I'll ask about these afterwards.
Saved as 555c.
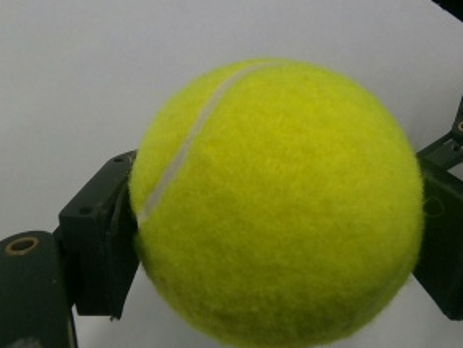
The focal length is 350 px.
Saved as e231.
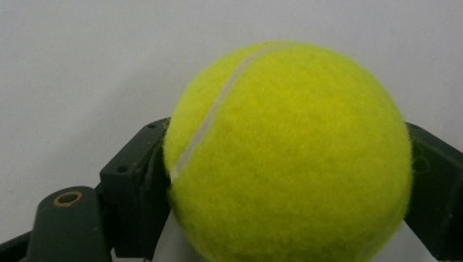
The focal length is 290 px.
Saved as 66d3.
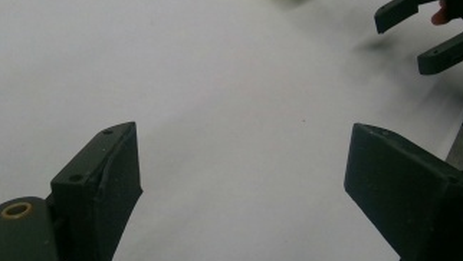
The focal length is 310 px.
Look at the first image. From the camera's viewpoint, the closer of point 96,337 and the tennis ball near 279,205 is the tennis ball near 279,205.
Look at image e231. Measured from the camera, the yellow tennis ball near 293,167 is 6.2 centimeters away.
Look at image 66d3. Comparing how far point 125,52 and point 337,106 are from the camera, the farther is point 337,106.
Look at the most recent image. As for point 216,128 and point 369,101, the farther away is point 369,101.
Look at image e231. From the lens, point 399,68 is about 14.6 centimeters away.
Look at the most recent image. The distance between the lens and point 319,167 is 23.3 centimeters.
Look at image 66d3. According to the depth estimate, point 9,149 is 15.8 centimeters from the camera.
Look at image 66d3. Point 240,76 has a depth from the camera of 24.7 centimeters.
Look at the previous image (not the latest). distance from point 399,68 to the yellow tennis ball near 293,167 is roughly 11.9 centimeters
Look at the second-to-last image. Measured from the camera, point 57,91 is 10.8 centimeters away.
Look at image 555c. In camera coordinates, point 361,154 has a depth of 6.6 centimeters.
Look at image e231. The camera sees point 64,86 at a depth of 10.9 centimeters.
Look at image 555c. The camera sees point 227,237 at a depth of 6.4 centimeters.
